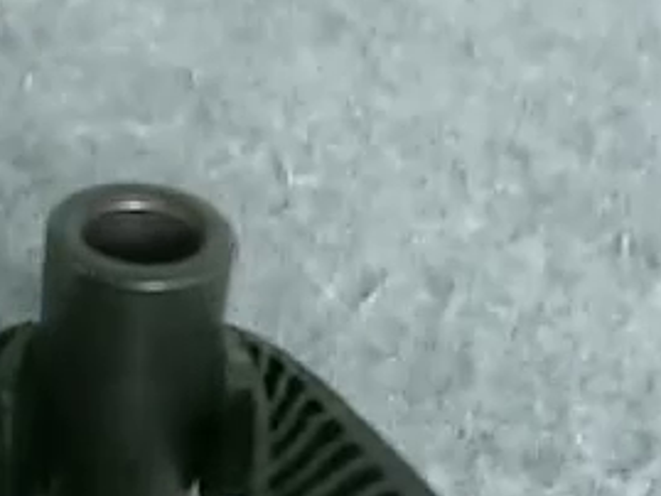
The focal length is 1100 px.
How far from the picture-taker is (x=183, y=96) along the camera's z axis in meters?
0.30

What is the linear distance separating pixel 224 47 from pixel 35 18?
55mm

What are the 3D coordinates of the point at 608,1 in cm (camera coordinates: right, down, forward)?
(8.5, -7.6, 35.1)

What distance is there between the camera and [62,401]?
111mm

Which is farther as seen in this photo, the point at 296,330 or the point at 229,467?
the point at 296,330

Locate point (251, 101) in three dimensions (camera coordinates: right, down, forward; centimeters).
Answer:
(-2.2, -4.1, 30.6)

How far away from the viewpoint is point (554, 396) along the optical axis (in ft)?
0.92

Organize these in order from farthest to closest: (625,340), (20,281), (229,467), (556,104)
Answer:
(556,104) → (625,340) → (20,281) → (229,467)

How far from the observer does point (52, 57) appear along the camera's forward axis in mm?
300

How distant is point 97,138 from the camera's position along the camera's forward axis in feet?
0.95

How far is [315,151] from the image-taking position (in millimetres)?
303

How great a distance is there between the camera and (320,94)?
312 mm

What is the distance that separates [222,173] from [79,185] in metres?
0.04

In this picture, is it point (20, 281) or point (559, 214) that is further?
point (559, 214)

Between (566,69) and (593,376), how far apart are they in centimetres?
9.6

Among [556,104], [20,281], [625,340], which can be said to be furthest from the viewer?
[556,104]

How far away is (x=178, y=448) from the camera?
11.6cm

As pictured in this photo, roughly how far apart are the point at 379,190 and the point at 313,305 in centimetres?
4.0

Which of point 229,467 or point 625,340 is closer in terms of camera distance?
point 229,467

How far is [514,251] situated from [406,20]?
8.0 centimetres

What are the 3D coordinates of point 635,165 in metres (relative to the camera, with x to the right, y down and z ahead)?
(0.084, -0.023, 0.321)

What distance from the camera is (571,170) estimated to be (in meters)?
0.32

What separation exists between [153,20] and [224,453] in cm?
21.7
